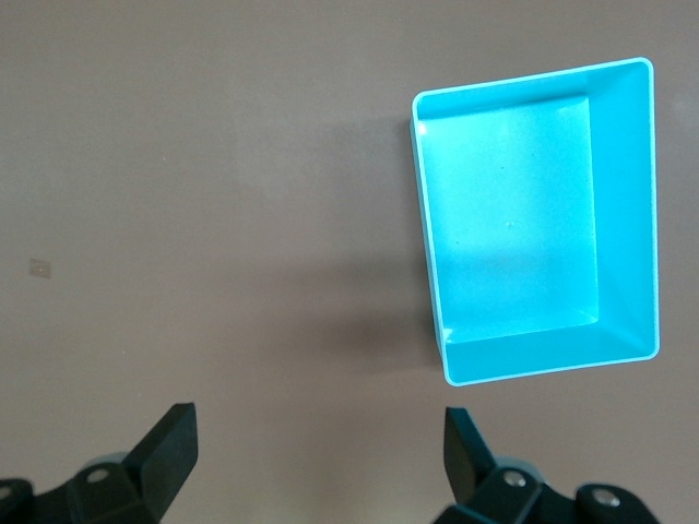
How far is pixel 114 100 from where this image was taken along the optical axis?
0.526m

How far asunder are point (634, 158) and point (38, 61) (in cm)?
71.0

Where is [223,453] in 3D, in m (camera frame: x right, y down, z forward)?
(-0.186, 0.274, 0.607)

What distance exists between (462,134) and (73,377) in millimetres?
623

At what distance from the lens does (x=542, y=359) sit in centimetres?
49.4

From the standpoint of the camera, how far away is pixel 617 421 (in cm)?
58.9

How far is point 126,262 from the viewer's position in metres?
0.561

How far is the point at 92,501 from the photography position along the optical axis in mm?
97

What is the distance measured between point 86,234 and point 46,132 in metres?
0.136

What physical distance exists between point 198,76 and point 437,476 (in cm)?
63.1

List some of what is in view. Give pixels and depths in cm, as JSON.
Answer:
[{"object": "box", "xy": [622, 218], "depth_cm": 48.7}]

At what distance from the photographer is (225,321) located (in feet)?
1.880

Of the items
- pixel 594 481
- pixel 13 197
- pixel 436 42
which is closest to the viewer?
pixel 436 42

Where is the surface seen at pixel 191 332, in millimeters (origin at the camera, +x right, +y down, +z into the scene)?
(-220, 94, 576)

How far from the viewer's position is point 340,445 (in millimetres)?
602

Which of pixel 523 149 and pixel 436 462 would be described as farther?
pixel 436 462

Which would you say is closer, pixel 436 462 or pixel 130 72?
pixel 130 72

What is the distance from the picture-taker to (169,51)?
1.692 ft
